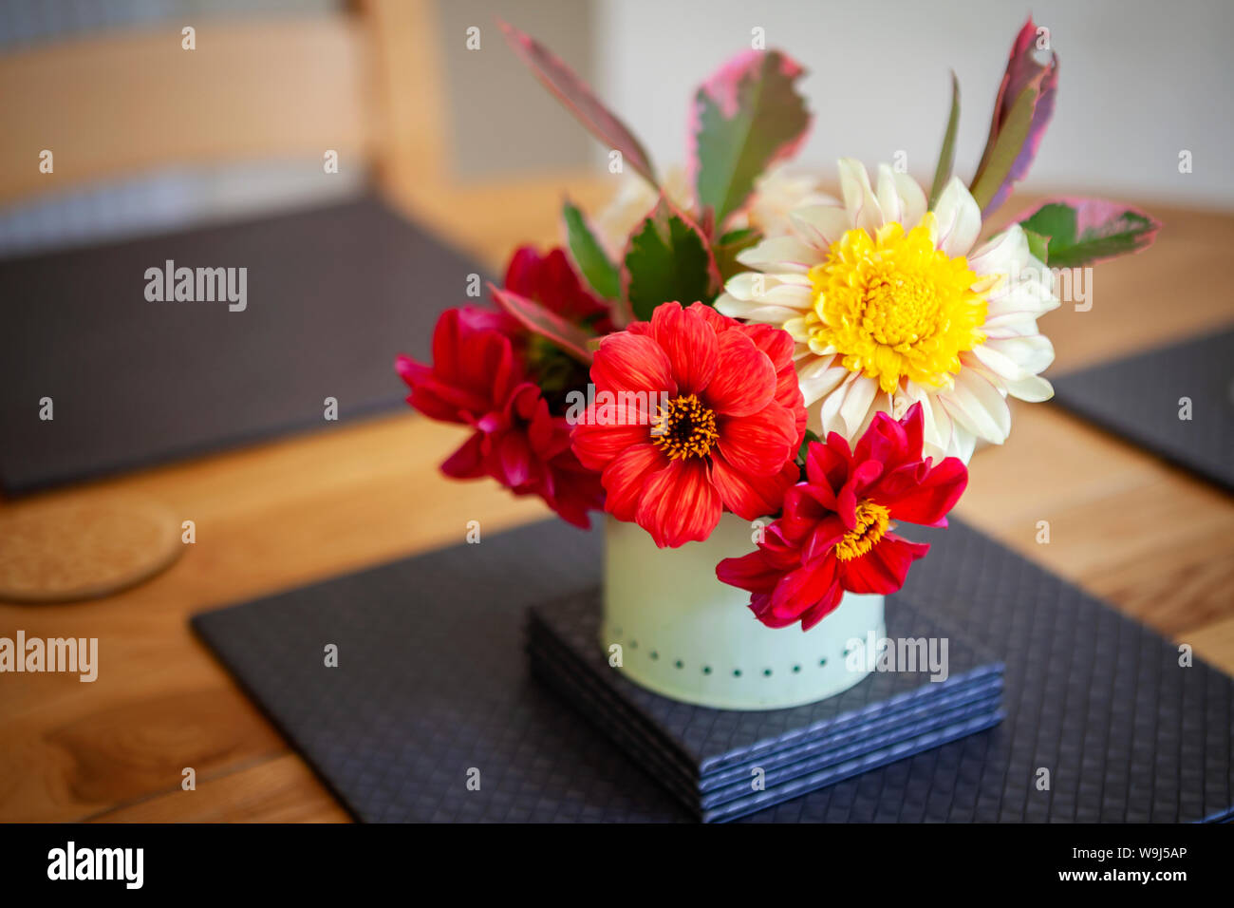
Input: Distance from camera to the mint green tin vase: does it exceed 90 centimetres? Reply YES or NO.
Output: NO.
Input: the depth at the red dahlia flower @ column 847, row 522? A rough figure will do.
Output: 60 centimetres.
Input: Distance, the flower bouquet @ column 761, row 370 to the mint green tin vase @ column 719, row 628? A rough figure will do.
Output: 11 centimetres.
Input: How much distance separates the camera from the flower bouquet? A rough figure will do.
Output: 59 centimetres.
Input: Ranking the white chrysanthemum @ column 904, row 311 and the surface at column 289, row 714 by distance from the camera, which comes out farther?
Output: The surface at column 289, row 714.
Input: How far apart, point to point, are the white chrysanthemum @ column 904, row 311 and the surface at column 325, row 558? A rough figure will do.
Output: 34 centimetres.
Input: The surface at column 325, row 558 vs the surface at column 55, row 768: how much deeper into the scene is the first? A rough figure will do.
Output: 14 centimetres.
